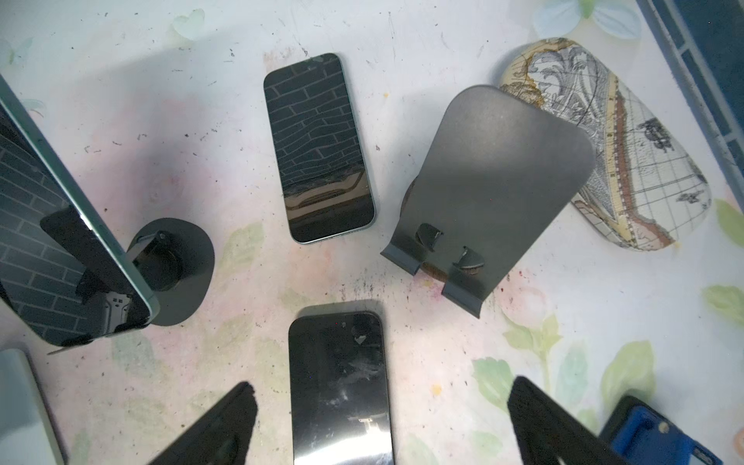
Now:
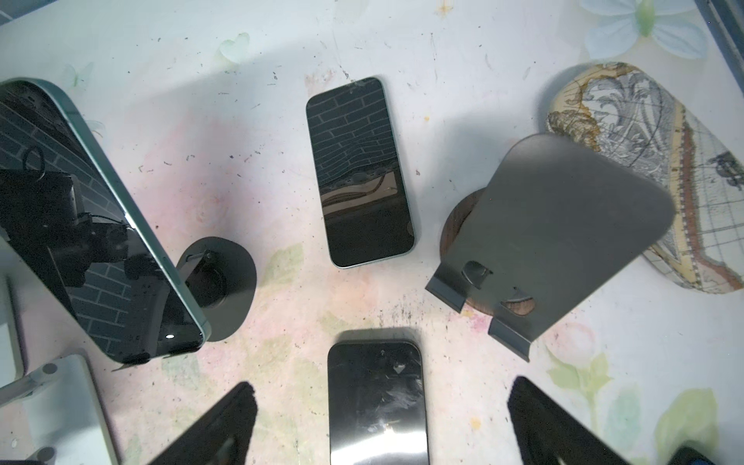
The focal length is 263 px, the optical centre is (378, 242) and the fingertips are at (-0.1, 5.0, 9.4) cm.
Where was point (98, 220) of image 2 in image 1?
[32, 198]
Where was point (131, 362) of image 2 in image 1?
[69, 344]
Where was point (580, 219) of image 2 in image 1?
[517, 169]
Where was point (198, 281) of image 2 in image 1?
[151, 263]
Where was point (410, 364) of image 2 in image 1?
[370, 334]
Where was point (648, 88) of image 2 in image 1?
[586, 61]
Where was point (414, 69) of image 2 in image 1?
[373, 47]
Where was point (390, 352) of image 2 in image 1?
[352, 323]
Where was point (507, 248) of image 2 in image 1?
[454, 207]
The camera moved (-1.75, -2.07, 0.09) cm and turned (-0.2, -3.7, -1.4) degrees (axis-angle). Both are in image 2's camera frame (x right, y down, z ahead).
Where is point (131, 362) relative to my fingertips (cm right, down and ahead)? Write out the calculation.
In image 1: (69, 344)
Lens distortion: small
Corrected for the turn = (69, 344) rotated by (0.2, 3.7, 1.4) degrees = (105, 329)
Parallax in y = 329 - 362 = -33 px
Pixels from centre = 329 - 242 = 87 px
Depth = (focal length * move down - pixels from centre * move ahead) / parallax = (263 * (-2.07) - 87 * 0.09) / (-33) = (-544.41 - 7.83) / (-33) = -552.24 / (-33) = 16.7 cm
Right of the camera ≈ -15.8 cm
Down from the camera ≈ 7.1 cm
From the fingertips = (right, down, depth) - fingertips = (-15.8, 7.1, 16.7) - (-0.1, 5.0, 9.4) = (-15.7, 2.1, 7.3) cm
If I closed now, would that point be between the fingertips? no
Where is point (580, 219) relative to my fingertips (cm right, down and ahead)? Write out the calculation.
In image 1: (517, 169)
Lens distortion: small, but non-square pixels can throw off triangulation
Depth ≈ 11.7 cm
Right of the camera = (x - centre x) * depth / focal length = (580 - 378) * 11.7 / 263 = 9.0 cm
Down from the camera = (y - centre y) * depth / focal length = (219 - 242) * 11.7 / 263 = -1.0 cm
From the fingertips = (right, down, depth) - fingertips = (9.0, -1.0, 11.7) - (-0.1, 5.0, 9.4) = (9.1, -6.0, 2.3) cm
If I closed now, would that point be between the fingertips? no
